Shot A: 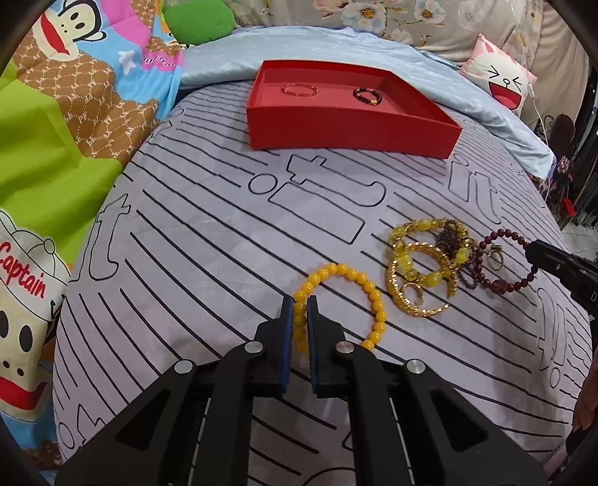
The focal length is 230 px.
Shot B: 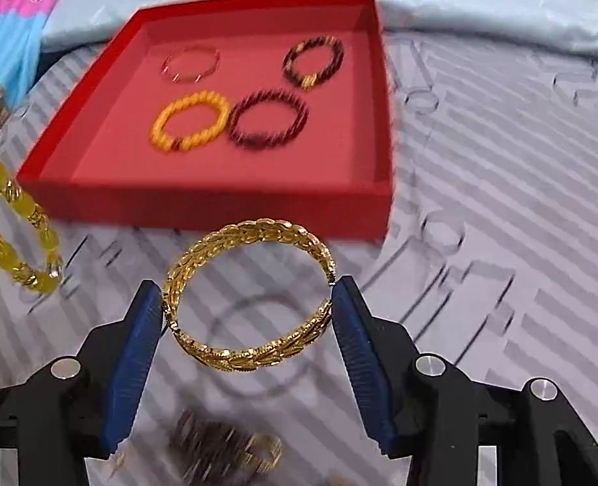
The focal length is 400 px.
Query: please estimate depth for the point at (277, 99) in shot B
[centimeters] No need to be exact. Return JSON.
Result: {"estimate_cm": 30}
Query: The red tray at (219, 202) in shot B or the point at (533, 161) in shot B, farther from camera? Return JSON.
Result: {"estimate": "point at (533, 161) in shot B"}
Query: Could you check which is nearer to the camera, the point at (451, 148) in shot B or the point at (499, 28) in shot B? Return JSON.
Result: {"estimate": "point at (451, 148) in shot B"}
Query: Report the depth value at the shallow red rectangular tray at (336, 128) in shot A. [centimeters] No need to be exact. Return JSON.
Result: {"estimate_cm": 20}
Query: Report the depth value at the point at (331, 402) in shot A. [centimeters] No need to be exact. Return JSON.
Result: {"estimate_cm": 11}
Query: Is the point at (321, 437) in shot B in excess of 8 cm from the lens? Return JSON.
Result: {"estimate": true}
